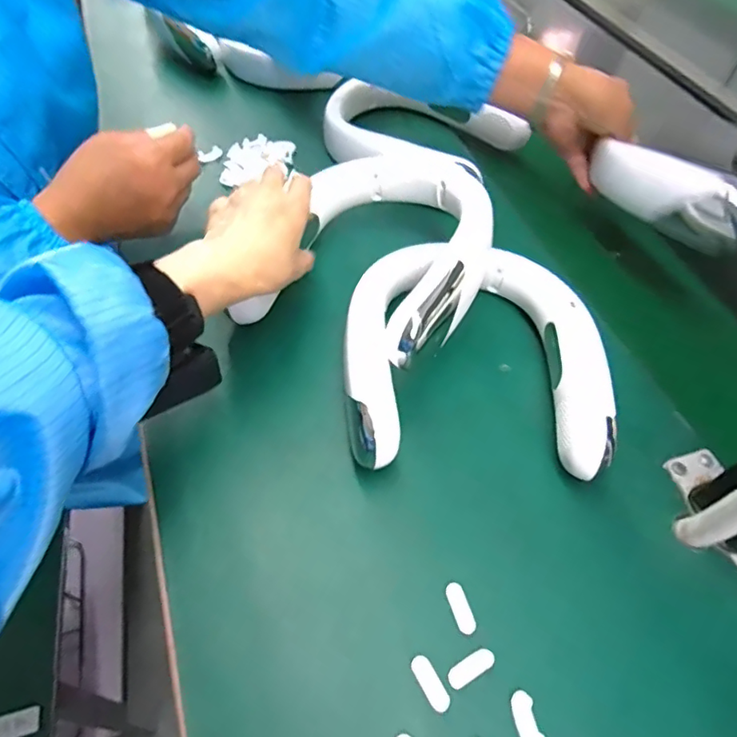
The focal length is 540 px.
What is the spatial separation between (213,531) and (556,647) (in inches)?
8.44

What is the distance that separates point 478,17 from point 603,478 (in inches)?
14.54

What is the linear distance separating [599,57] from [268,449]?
197.6 centimetres

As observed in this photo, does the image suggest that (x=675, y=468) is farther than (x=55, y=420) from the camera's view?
Yes

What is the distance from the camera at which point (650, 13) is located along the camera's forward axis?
5.384 ft

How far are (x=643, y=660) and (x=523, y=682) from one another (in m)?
0.075

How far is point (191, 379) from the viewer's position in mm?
339

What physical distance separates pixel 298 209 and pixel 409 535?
23.5cm

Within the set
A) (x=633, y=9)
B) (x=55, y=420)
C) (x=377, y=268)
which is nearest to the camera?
(x=55, y=420)

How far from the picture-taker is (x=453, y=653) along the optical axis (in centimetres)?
30.7

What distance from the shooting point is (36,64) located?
40.4 cm

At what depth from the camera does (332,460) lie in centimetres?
37.7

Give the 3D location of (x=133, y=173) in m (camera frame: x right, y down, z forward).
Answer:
(-0.175, -0.145, 0.401)

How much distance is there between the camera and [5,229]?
1.223 feet

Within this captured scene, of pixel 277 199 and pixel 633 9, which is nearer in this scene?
pixel 277 199

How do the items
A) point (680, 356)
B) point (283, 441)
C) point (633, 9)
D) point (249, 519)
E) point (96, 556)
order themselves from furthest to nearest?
1. point (633, 9)
2. point (96, 556)
3. point (680, 356)
4. point (283, 441)
5. point (249, 519)

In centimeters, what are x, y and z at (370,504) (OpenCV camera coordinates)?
(0.1, 9.1, 36.0)

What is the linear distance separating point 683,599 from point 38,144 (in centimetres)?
56.2

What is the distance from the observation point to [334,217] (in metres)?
0.514

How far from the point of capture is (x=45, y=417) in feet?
0.766

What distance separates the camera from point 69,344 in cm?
25.2

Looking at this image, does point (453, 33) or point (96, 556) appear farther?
point (96, 556)

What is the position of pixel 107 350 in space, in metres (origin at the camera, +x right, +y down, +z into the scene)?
(-0.119, -0.008, 0.247)
